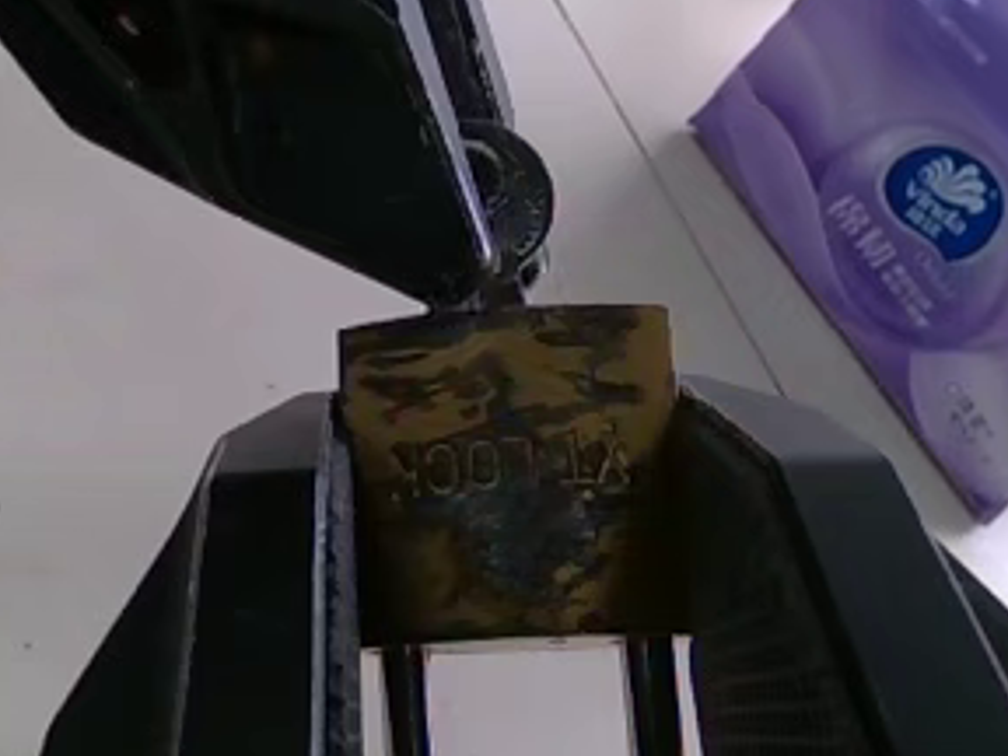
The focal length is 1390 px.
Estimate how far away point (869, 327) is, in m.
0.32
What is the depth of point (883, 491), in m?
0.07
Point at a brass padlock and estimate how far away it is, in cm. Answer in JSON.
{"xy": [505, 428], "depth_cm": 9.5}
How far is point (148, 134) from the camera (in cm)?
10.4
